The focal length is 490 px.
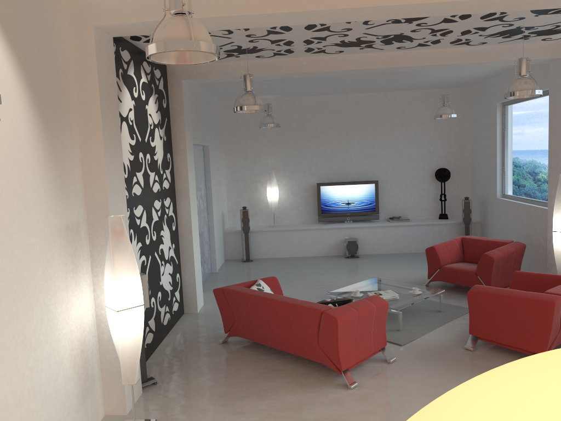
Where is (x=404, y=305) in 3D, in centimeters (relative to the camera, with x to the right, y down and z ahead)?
(153, 117, 599)

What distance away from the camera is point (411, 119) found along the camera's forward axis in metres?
10.8

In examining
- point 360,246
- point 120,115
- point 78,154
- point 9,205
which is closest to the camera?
point 9,205

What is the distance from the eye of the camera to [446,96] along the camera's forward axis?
26.9ft

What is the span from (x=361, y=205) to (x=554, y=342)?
6.23m

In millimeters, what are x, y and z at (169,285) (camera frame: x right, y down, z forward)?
(-1457, 985, 6351)

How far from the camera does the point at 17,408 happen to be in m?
3.02

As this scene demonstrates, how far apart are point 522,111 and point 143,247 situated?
268 inches

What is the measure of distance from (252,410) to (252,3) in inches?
134

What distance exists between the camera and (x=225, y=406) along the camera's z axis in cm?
432

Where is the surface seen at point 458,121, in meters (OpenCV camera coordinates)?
(3.92, -1.96, 10.72)

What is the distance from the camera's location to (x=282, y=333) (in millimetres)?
5006

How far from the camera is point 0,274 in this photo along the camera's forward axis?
2915 millimetres

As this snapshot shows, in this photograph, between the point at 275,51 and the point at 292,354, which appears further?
the point at 275,51

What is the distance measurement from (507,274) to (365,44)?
3932 mm

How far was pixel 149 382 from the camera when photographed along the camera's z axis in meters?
4.78

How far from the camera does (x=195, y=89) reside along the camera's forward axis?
838 centimetres

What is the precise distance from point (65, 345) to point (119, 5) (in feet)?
8.76

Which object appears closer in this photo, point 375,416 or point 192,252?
point 375,416

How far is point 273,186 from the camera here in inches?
421

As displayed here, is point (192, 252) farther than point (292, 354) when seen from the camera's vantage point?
Yes

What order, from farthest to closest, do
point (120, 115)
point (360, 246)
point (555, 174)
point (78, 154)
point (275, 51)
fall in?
point (360, 246) → point (555, 174) → point (275, 51) → point (120, 115) → point (78, 154)

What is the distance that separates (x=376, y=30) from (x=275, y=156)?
5868 mm
